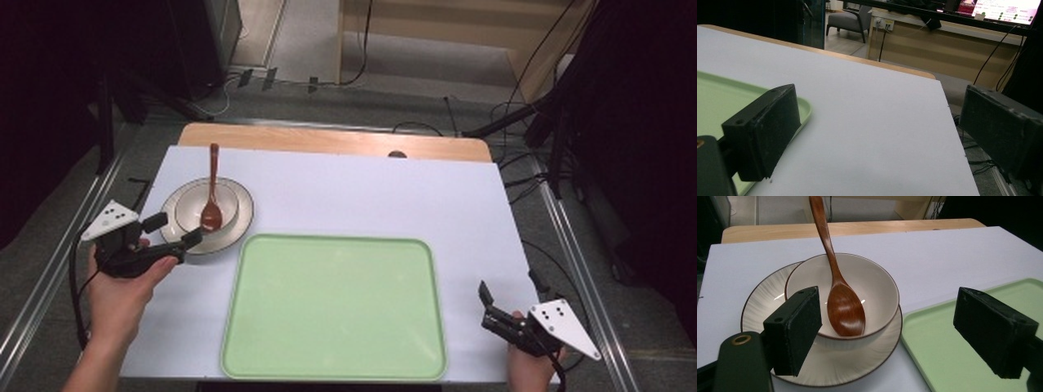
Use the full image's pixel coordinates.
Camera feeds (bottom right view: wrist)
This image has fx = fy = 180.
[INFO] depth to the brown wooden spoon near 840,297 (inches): 7.6
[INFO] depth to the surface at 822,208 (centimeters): 21.2
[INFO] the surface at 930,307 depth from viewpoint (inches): 10.5
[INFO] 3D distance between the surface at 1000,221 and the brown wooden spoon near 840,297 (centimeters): 131.8
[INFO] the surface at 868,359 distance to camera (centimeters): 19.4
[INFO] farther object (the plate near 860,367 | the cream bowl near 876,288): cream bowl
